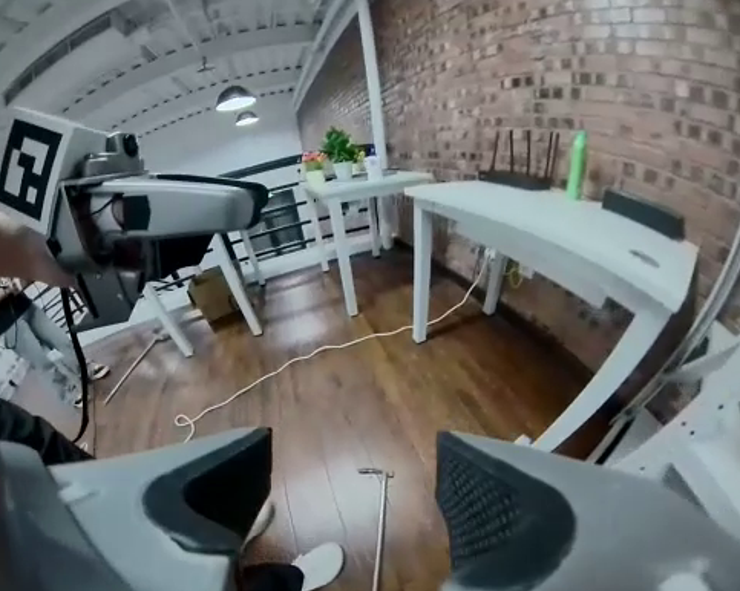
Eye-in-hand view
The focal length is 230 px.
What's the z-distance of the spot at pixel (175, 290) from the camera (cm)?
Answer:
184.4
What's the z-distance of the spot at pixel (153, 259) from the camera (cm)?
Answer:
14.2
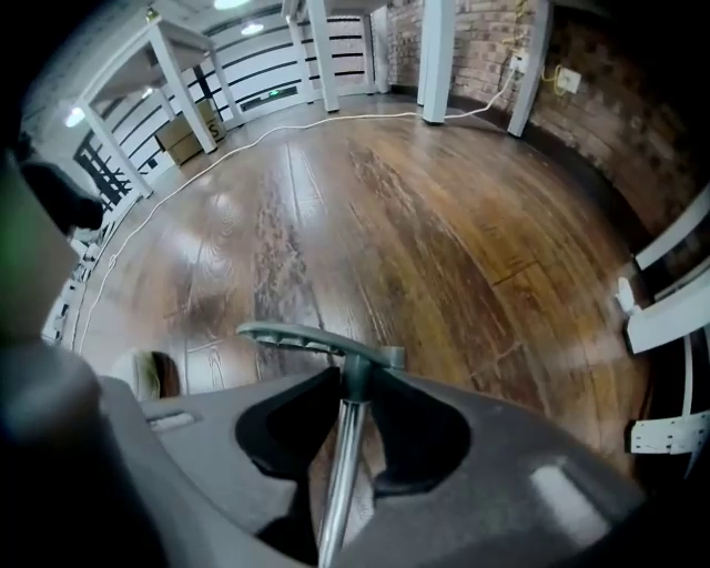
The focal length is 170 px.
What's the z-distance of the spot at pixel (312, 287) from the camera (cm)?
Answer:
15.4
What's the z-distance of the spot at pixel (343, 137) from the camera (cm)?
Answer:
33.4
